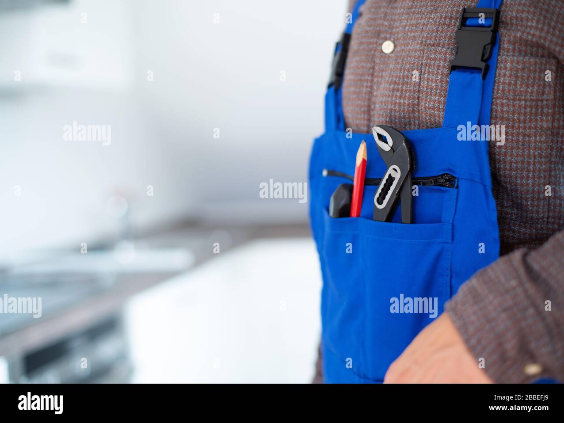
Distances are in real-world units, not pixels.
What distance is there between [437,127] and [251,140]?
2.29 meters

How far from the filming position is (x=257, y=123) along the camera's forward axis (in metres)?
2.76

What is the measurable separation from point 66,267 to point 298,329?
4.41 ft

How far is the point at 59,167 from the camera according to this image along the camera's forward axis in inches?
85.8

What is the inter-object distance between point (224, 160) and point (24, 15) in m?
1.49

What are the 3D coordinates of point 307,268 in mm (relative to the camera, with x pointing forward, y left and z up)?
(2763, -139, -309)

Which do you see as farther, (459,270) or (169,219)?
(169,219)

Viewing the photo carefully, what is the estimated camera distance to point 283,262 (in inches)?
111

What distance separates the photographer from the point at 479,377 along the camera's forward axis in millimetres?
437

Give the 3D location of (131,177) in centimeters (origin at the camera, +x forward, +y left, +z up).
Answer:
(273, 80, 18)

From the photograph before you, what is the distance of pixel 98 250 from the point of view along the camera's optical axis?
2266 mm

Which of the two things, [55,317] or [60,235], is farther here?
[60,235]

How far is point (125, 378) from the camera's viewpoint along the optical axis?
166cm

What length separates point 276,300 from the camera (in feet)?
9.30

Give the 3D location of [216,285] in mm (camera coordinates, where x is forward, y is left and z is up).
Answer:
(2409, 308, -346)

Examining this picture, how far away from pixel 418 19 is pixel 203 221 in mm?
2839

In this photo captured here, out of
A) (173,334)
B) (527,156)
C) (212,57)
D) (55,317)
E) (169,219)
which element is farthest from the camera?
(169,219)

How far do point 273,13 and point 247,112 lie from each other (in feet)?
1.96

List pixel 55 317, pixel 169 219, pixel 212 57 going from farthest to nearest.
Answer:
pixel 169 219, pixel 212 57, pixel 55 317

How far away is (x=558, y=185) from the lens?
567 mm

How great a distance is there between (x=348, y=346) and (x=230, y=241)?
207cm

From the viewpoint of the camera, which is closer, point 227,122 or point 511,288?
point 511,288

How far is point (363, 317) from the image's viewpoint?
67 centimetres
